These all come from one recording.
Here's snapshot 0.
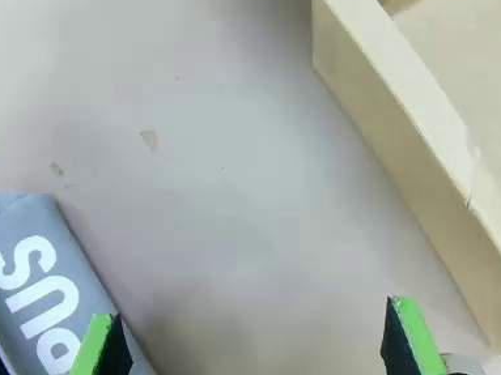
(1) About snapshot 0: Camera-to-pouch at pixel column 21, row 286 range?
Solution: Approximately 222 mm
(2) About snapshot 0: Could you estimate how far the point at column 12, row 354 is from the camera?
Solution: Approximately 197 mm
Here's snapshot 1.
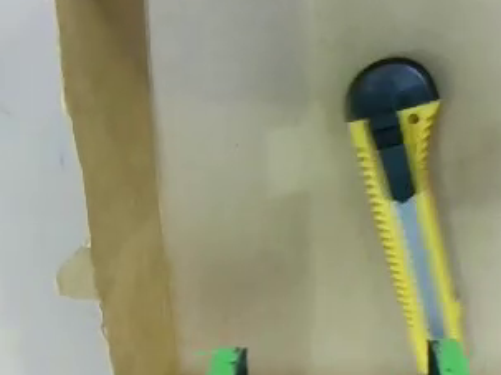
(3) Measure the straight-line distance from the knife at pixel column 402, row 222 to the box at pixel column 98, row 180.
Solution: Approximately 115 mm
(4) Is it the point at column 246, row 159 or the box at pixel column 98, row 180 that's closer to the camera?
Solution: The box at pixel column 98, row 180
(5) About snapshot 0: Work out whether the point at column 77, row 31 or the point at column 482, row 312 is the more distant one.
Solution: The point at column 77, row 31
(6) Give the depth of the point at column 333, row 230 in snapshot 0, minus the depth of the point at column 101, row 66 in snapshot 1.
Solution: 46 mm
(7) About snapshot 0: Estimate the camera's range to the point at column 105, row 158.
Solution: Approximately 263 mm
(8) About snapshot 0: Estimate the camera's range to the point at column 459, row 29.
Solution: Approximately 245 mm
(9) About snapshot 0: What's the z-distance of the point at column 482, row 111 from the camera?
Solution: Approximately 239 mm
